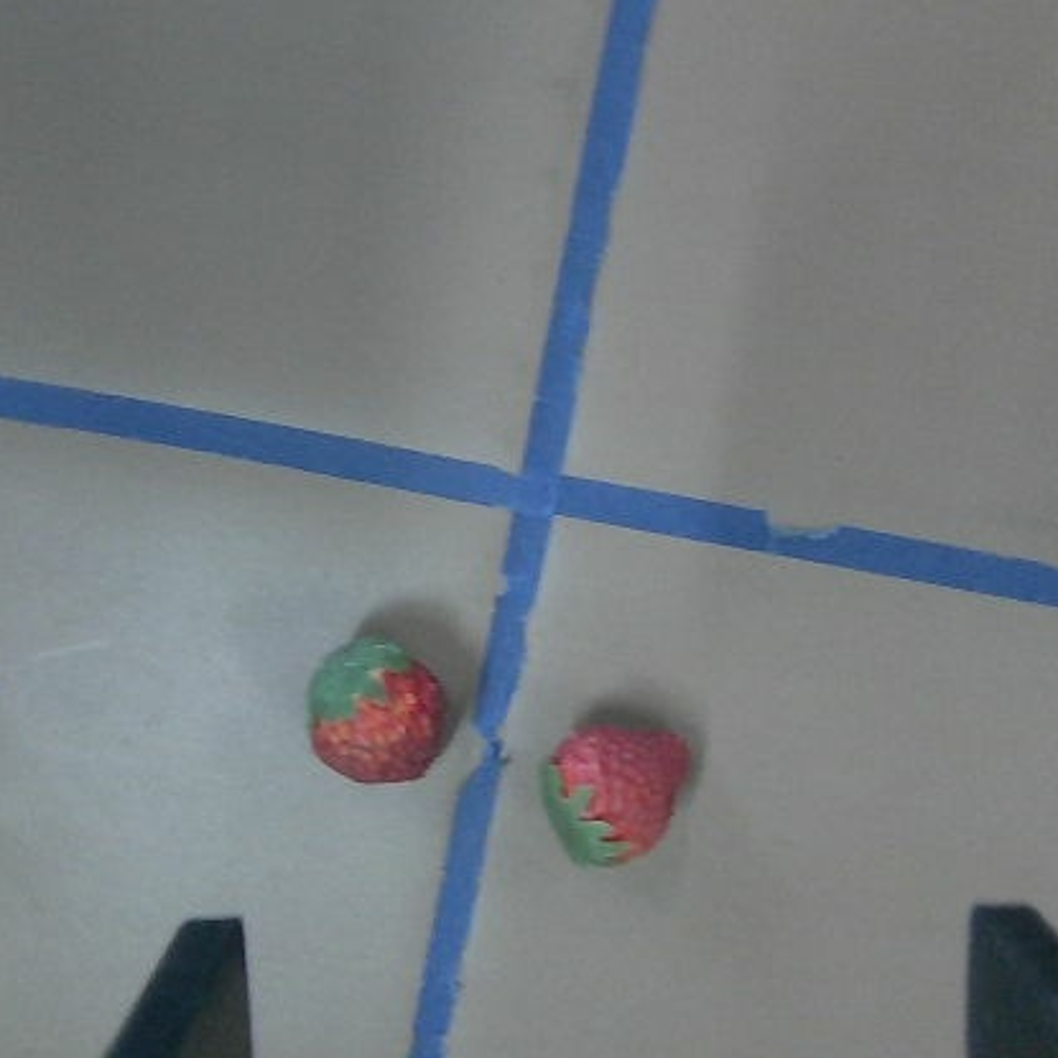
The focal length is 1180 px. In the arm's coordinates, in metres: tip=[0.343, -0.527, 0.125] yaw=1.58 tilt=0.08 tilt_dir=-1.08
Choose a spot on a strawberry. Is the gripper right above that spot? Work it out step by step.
Strawberry: pixel (613, 778)
Where the gripper would land: (605, 679)
Gap right in the image ≈ 0.002 m
Gap up in the image ≈ -0.016 m
Image right, in the arm's axes = (cos(yaw), sin(yaw)) = (cos(1.58), sin(1.58)) = (-0.009, 1.000)
Image up, in the arm's axes = (-sin(yaw), cos(yaw)) = (-1.000, -0.009)
Move = gap right × image right + gap up × image up = 0.002 × (-0.009, 1.000) + (-0.016) × (-1.000, -0.009) = (0.016, 0.002) m
Goal = tip + move = (0.343, -0.527) + (0.016, 0.002) = (0.359, -0.525) m
Distance to move = √(0.016² + 0.002²) = 0.016 m
Lined up (within 0.02 m)? 0.016 < 0.02, so yes
